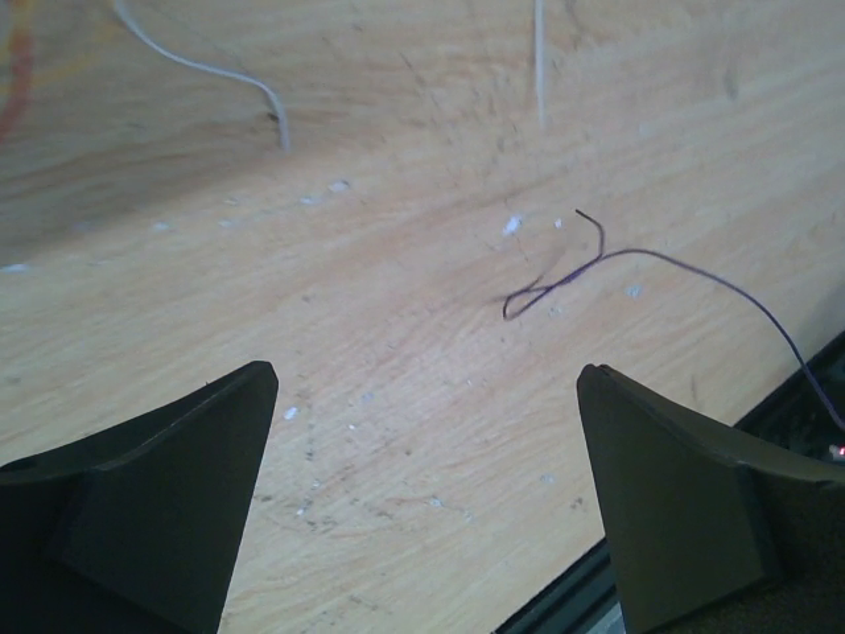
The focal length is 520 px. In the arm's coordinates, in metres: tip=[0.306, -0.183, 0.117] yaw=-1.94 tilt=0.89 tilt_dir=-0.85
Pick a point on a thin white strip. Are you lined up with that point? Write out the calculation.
Thin white strip: pixel (280, 108)
Spot straight below the gripper: (293, 333)
Error right in the picture ≈ -0.005 m
Error up in the picture ≈ 0.101 m
Picture right, in the arm's axes = (cos(yaw), sin(yaw)) = (cos(-1.94), sin(-1.94)) = (-0.361, -0.933)
Picture up, in the arm's axes = (-sin(yaw), cos(yaw)) = (0.933, -0.361)
Move = error right · picture right + error up · picture up = -0.005 · (-0.361, -0.933) + 0.101 · (0.933, -0.361) = (0.096, -0.032) m
New position = tip + move = (0.306, -0.183) + (0.096, -0.032) = (0.402, -0.215) m
Length of the move = √(0.096² + (-0.032)²) = 0.101 m
Lined up (within 0.02 m)? 0.101 ≥ 0.02, so no
